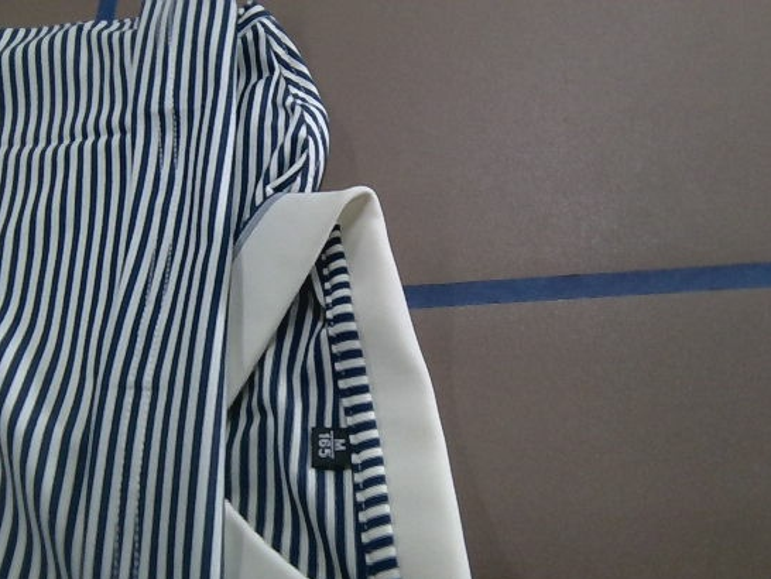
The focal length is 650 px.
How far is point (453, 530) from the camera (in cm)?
20.0
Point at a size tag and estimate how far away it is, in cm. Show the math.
Location: (331, 455)
Endpoints: (330, 428), (330, 469)
Span in the image = 469 - 428 = 41 px
True span ≈ 1.4 cm
Distance = focal length · true span / span in the image = 650 · 1.4 / 41 = 22.2 cm
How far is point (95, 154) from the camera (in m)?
0.28
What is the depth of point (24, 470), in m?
0.22
